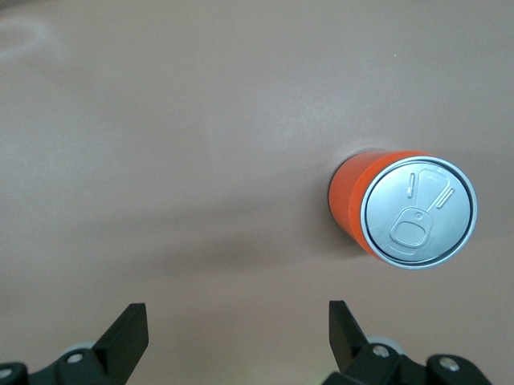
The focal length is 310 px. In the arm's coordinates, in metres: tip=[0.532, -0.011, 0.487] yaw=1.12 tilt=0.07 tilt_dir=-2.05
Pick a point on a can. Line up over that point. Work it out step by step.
Can: pixel (405, 204)
Going straight down, the gripper lands at: (268, 195)
Offset right in the image ≈ 0.204 m
Offset up in the image ≈ 0.010 m, after correcting for the viewing angle (in raw pixels, the point is below the landing spot)
Image right, in the arm's axes = (cos(yaw), sin(yaw)) = (cos(1.12), sin(1.12)) = (0.436, 0.900)
Image up, in the arm's axes = (-sin(yaw), cos(yaw)) = (-0.900, 0.436)
Move = offset right · image right + offset up · image up = 0.204 · (0.436, 0.900) + 0.010 · (-0.900, 0.436) = (0.080, 0.188) m
Target = tip + move = (0.532, -0.011) + (0.080, 0.188) = (0.612, 0.177) m
Length of the move = √(0.080² + 0.188²) = 0.204 m
Lined up before moving (within 0.02 m)? 0.204 ≥ 0.02, so no
